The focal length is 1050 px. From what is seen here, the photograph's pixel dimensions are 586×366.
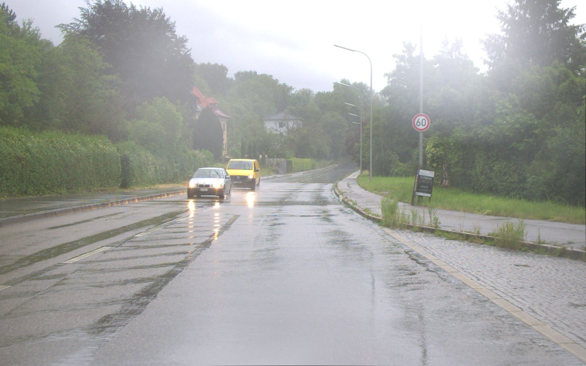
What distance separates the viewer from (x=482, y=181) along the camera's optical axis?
42644mm

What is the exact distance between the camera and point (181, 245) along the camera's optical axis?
18.6 m

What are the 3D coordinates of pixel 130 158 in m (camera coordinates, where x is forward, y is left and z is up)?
(55.30, 8.48, 1.10)

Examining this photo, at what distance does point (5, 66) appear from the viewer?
157ft

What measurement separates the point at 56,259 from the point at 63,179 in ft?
91.0

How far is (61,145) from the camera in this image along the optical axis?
42712 mm

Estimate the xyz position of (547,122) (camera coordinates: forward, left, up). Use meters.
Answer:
(35.43, -8.69, 1.92)

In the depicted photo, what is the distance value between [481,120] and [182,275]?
3065 cm

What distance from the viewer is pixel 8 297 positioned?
11.2 metres

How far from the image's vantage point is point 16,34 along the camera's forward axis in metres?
41.8

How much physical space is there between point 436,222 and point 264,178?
39418mm

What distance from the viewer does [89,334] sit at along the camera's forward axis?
8871mm

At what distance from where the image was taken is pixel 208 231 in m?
22.4

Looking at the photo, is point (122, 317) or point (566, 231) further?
point (566, 231)

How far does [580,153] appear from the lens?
31.4 meters

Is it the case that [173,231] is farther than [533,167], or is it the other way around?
[533,167]

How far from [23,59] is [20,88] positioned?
683 centimetres

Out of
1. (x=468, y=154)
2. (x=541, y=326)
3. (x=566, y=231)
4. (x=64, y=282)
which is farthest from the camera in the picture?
(x=468, y=154)

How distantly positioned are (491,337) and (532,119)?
2728 centimetres

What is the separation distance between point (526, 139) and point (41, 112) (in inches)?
965

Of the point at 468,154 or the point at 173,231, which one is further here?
the point at 468,154

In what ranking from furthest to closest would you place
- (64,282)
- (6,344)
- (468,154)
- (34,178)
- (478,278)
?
(468,154), (34,178), (478,278), (64,282), (6,344)

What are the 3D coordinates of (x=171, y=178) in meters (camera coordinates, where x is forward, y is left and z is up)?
(65.75, 7.50, 0.03)
